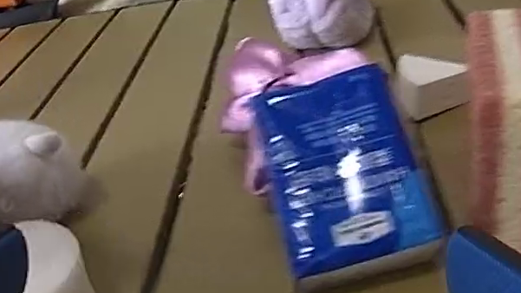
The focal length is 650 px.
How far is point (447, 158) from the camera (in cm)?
29.2
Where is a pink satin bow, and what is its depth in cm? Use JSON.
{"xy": [259, 65], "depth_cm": 31.8}
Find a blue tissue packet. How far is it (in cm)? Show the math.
Pixel: (350, 194)
Endpoints: (271, 194), (412, 155)
Apparent span = √((412 - 271)² + (194 - 155)²) = 146 px
Real span ≈ 5.2 cm
Distance = focal length × real span / apparent span = 650 × 5.2 / 146 = 23.2 cm
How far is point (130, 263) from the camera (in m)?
0.258
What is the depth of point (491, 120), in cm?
19.9
